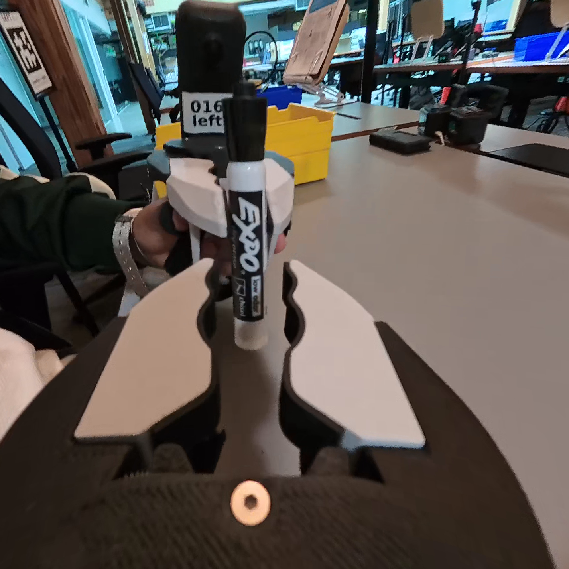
What's the range from the camera to the point at column 361, row 173 (cm)?
Answer: 57.6 cm
camera to the point at column 376, row 82 distance pls
Report lengths in cm.
Answer: 298.9 cm
Is the point at column 12, row 251 nearer the camera than the point at column 279, row 442 is? True or false?
Answer: False
Camera distance of the point at column 252, row 436 (cm)?
Answer: 19.6 cm
What's the camera's distance to the point at column 378, row 445 (cm)?
Answer: 6.6 cm
How far away does the point at column 95, row 356 sit from the point where this was shot (cm)?
Answer: 7.7 cm
Report the point-to-point distance between the point at column 252, row 436 and the point at column 12, row 251. Report lengths in cm.
Answer: 31.4 cm
